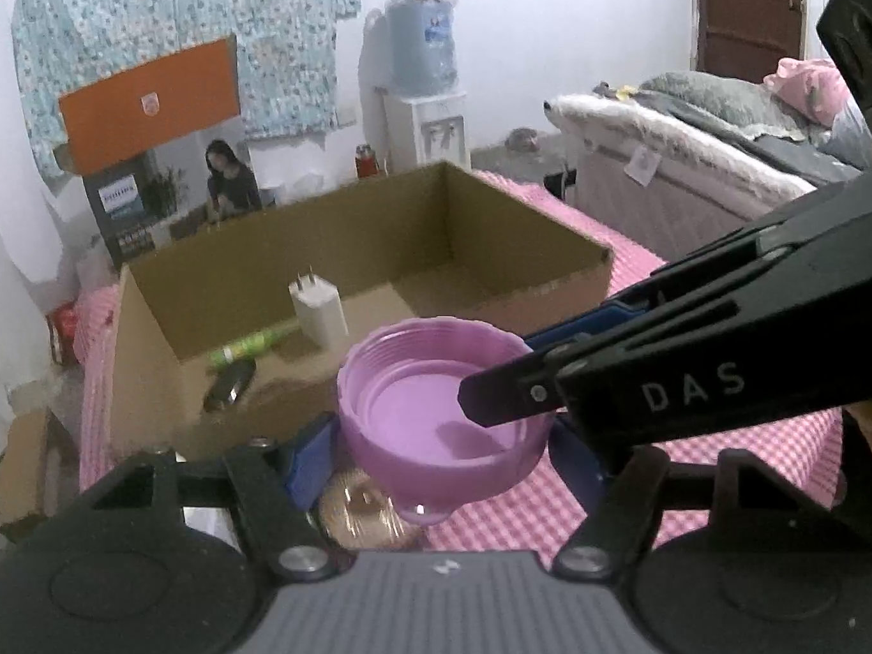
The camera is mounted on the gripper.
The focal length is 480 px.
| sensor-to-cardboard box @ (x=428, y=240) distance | 46 centimetres. |
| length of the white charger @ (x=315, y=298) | 7 centimetres. |
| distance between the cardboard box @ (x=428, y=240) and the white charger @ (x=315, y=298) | 14 centimetres. |
